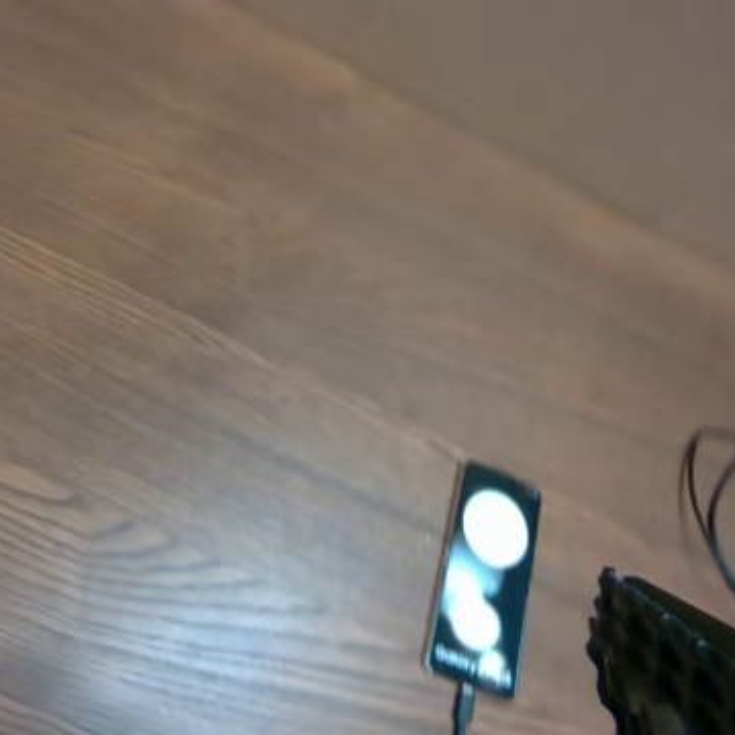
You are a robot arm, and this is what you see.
[request] I'd like the real length of the phone, please. (in inches) Just the number.
[reply] 6.3
[request] Give me the range from the camera to the phone. (in inches) Just the number.
[reply] 19.6
